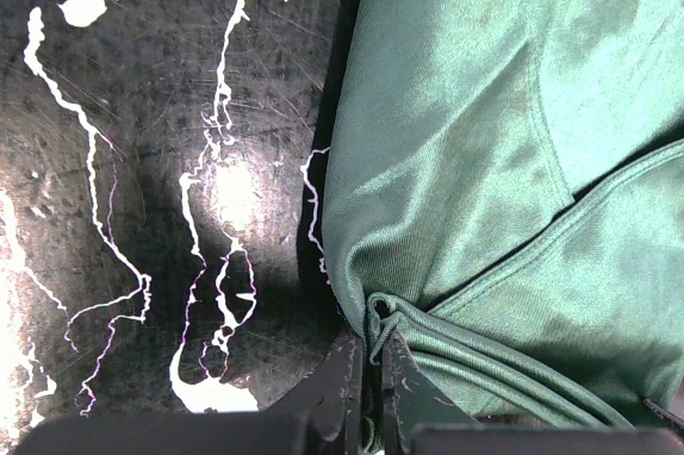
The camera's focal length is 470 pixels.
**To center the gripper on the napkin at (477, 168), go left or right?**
Right

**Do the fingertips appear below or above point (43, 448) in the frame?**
Above

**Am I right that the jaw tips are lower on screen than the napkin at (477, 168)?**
Yes

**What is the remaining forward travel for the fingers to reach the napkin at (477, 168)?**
About 5.9 centimetres

